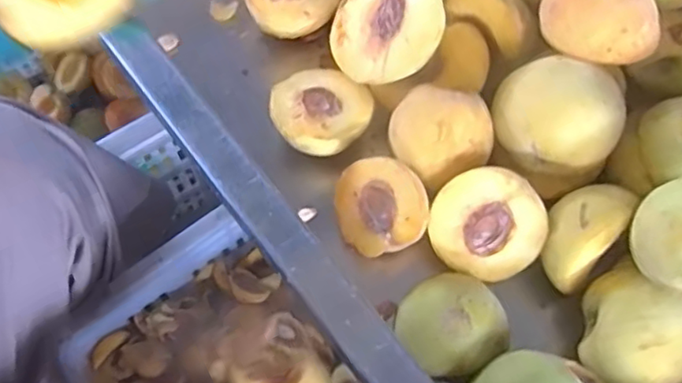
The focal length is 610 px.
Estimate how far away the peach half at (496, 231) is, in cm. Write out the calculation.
Opposite edges: (428, 223), (549, 223)
Physical size ≈ 7.1 cm
Size in the image = 549 − 428 = 121 px
Depth = focal length × physical size / size in the image = 610 × 7.1 / 121 = 35.8 cm
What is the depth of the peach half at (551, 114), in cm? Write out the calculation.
Opposite edges: (492, 114), (626, 114)
Physical size ≈ 7.5 cm
Size in the image = 626 − 492 = 134 px
Depth = focal length × physical size / size in the image = 610 × 7.5 / 134 = 34.1 cm
